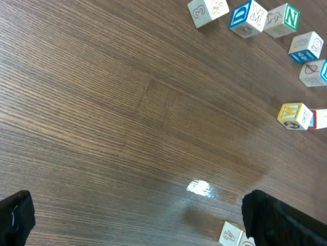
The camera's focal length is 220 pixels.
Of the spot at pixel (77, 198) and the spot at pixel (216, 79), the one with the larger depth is the spot at pixel (216, 79).
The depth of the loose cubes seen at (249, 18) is 279 millimetres.
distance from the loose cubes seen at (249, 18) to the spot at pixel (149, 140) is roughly 192 millimetres
